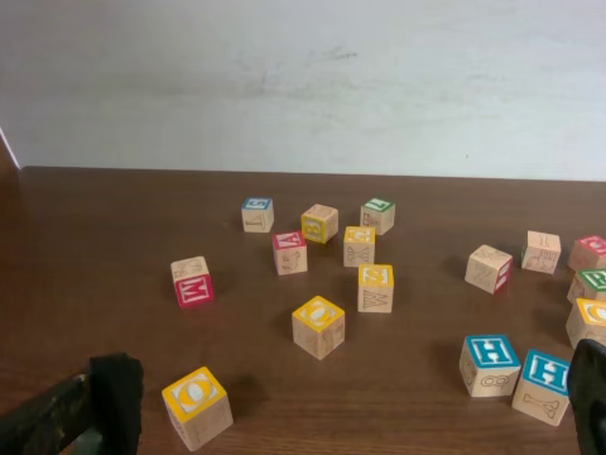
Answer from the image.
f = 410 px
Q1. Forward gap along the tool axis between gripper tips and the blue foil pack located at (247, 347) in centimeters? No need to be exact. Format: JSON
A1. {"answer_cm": null}

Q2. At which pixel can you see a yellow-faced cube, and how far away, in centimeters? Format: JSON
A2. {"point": [376, 277], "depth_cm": 36}

